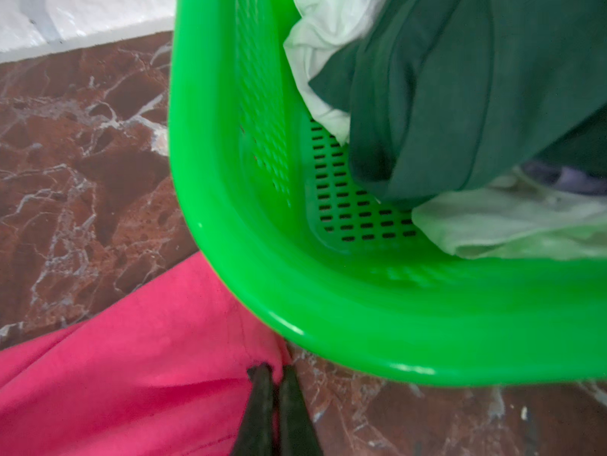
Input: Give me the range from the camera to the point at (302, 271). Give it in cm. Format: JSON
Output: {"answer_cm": 6}
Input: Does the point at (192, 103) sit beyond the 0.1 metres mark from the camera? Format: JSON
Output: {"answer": false}
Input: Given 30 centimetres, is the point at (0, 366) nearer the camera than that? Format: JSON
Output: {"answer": true}
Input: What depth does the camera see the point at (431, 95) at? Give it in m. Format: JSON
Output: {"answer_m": 0.10}
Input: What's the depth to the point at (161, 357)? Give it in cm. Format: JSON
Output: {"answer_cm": 13}
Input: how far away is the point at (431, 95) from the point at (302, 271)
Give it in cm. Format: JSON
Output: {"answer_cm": 9}
